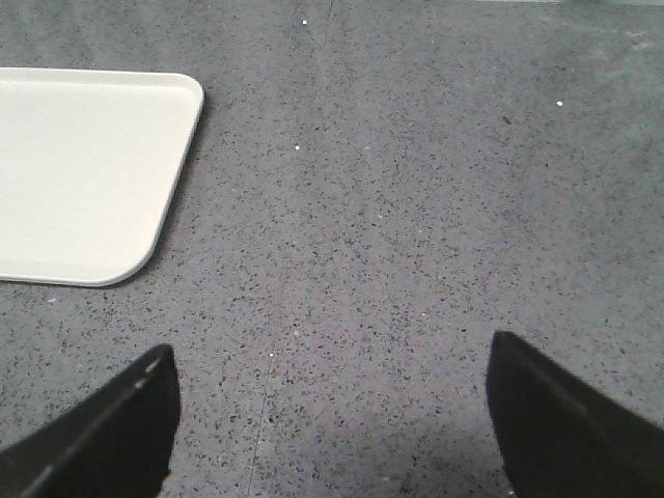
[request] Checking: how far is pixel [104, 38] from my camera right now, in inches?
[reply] 20.5 inches
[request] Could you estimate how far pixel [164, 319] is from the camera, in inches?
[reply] 13.1 inches
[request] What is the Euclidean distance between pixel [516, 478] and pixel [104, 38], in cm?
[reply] 55.3 centimeters
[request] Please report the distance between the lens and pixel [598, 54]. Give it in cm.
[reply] 48.6 centimeters
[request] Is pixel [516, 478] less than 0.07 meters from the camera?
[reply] no
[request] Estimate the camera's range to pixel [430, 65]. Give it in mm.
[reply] 482 millimeters
